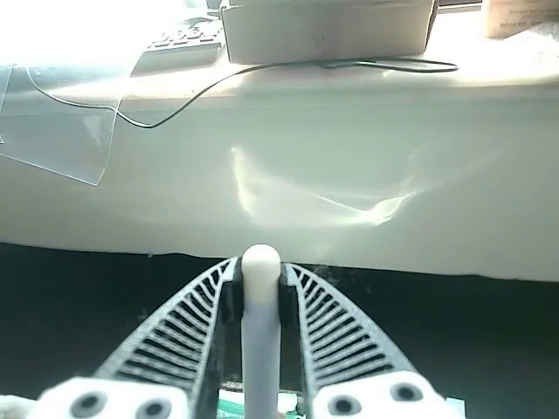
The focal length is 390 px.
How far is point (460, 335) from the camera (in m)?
0.448
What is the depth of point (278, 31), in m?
0.356
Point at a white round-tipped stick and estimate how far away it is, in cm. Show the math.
Pixel: (260, 263)
Endpoints: (241, 331), (279, 331)
Apparent span = 279 - 241 = 38 px
True span: about 1.4 cm
Distance from the camera = focal length * true span / apparent span = 390 * 1.4 / 38 = 14.4 cm
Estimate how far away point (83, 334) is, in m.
0.522
